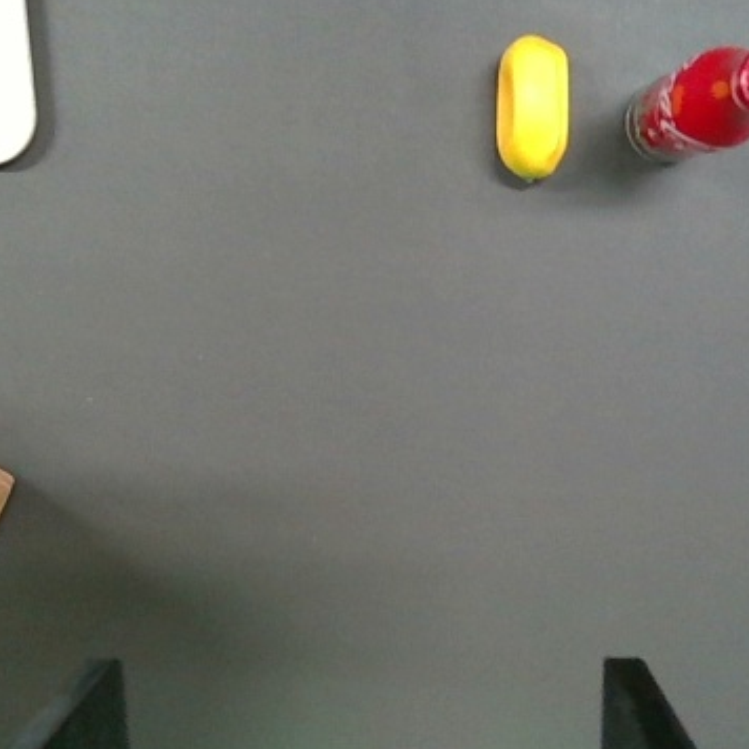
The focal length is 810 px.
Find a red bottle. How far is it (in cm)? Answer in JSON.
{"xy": [720, 99], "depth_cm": 37.7}
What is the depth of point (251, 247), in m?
0.546
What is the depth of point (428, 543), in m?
0.589
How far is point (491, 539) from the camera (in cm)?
58.7
